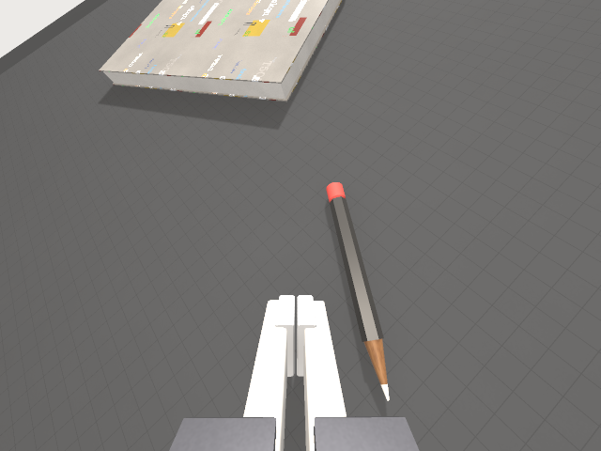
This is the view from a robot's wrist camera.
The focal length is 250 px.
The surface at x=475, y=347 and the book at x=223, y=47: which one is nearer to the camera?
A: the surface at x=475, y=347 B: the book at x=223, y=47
A
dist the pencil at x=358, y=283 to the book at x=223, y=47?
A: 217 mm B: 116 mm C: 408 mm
A
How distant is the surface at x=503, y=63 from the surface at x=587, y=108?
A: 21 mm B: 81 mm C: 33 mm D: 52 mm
D
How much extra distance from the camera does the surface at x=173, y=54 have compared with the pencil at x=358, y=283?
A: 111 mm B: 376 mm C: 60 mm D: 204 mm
A
